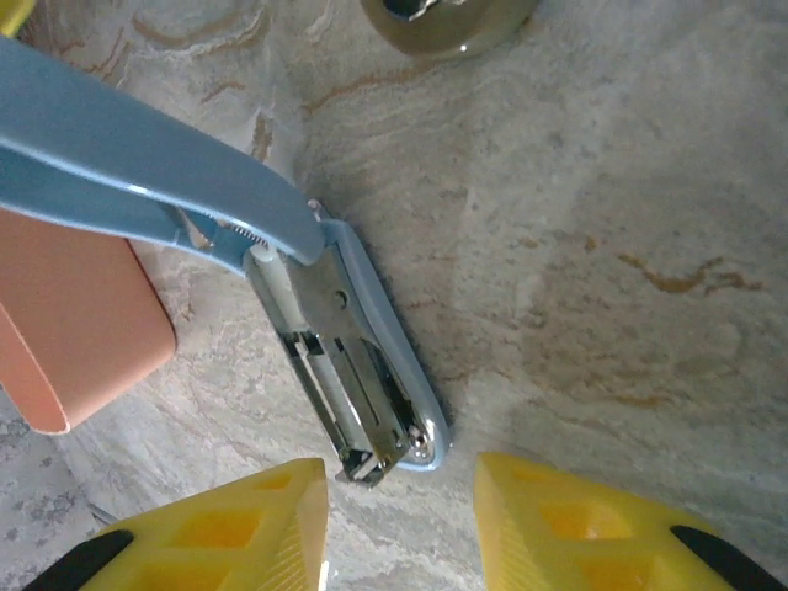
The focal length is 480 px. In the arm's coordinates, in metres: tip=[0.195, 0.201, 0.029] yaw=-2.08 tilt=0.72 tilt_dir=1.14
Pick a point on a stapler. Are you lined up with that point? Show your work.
Stapler: pixel (357, 369)
Going straight down, the gripper lands at: (438, 442)
Offset right in the picture ≈ -0.014 m
Offset up in the picture ≈ 0.017 m
Picture right, in the arm's axes = (cos(yaw), sin(yaw)) = (cos(-2.08), sin(-2.08)) = (-0.487, -0.873)
Picture up, in the arm's axes = (-sin(yaw), cos(yaw)) = (0.873, -0.487)
Move = offset right * picture right + offset up * picture up = -0.014 * (-0.487, -0.873) + 0.017 * (0.873, -0.487) = (0.022, 0.004) m
Goal = tip + move = (0.195, 0.201) + (0.022, 0.004) = (0.217, 0.205) m
Length of the move = sqrt(0.022^2 + 0.004^2) = 0.022 m
Lined up (within 0.02 m)? 0.022 >= 0.02, so no
